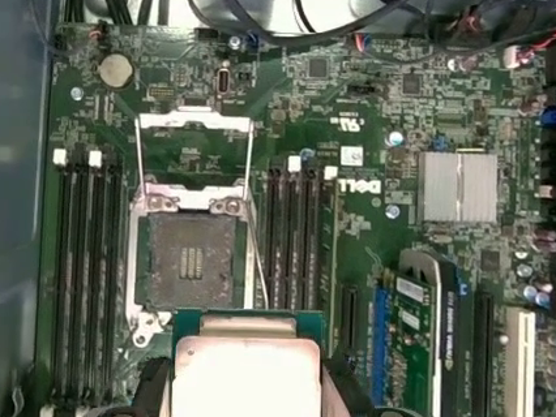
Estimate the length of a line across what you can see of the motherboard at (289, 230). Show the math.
True span ~ 30.4 cm
Endpoints: (44, 219), (551, 242)
Span in pixels = sqrt((551 - 44)**2 + (242 - 219)**2) = 508 px
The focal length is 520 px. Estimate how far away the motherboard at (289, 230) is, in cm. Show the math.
Depth = focal length * true span / span in pixels = 520 * 30.4 / 508 = 31.1 cm
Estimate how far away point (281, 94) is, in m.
0.32
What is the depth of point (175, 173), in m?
0.31
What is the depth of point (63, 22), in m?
0.32
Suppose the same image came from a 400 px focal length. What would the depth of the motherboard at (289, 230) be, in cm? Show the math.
Depth = focal length * true span / span in pixels = 400 * 30.4 / 508 = 23.9 cm
